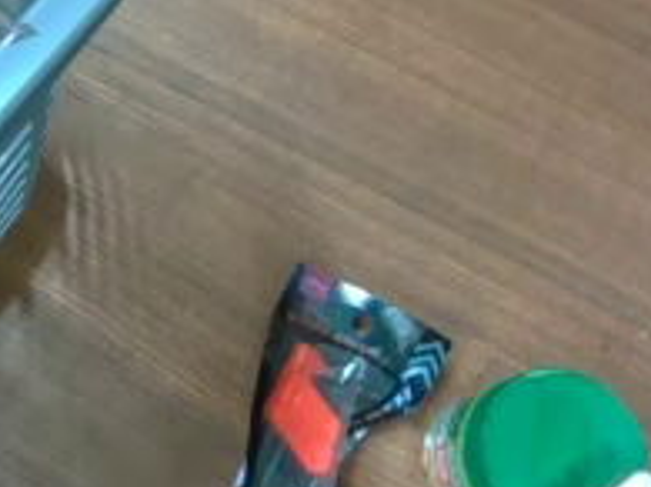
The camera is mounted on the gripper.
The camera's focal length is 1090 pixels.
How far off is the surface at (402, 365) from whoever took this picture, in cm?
52.2 centimetres

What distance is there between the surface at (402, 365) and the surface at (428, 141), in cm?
12.1 centimetres

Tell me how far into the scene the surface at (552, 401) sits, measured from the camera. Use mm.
462 millimetres

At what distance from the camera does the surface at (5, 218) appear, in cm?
45.3 centimetres

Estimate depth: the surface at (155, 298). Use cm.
52.6 centimetres

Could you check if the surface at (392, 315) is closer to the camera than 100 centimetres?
Yes

